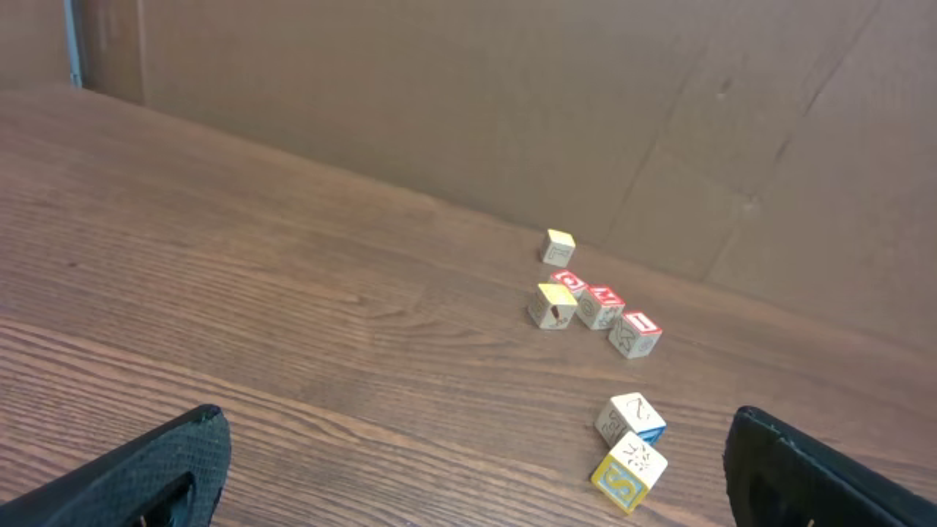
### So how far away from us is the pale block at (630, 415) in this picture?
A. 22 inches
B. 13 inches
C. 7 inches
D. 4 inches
B

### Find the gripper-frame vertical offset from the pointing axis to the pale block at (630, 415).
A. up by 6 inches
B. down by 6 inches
B

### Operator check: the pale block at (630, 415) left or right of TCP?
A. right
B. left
A

